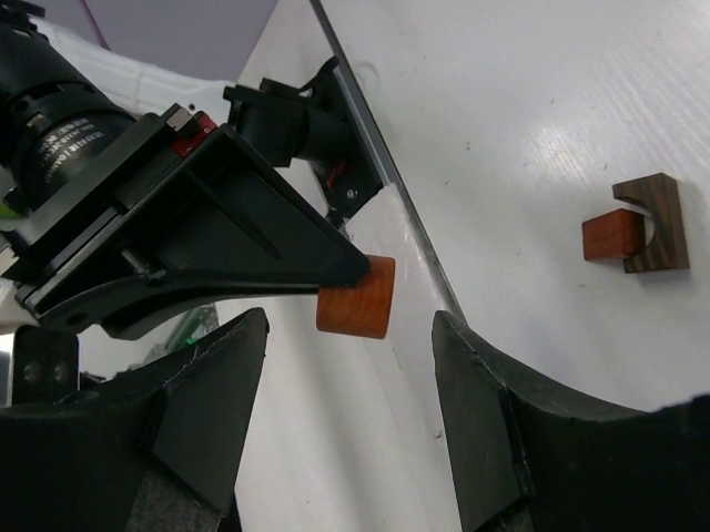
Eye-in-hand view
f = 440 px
Q1. Find which of the spot at (x=133, y=89) and the spot at (x=48, y=203) lies farther from the camera.
A1. The spot at (x=133, y=89).

Q2. Which of the held block @ (x=357, y=297) or the spot at (x=193, y=108) is the shorter distance from the camera?
A2. The held block @ (x=357, y=297).

Q3. Looking at this photo, is the spot at (x=548, y=379) farther from the camera than the spot at (x=255, y=368)? (yes/no)
A3. No.

Q4. From where this photo was taken, how far away is the spot at (x=204, y=222)?
A4. 17.9 cm.

Q5. Between the held block @ (x=357, y=297) and the spot at (x=48, y=203), how far is it?
A5. 12.0 cm.

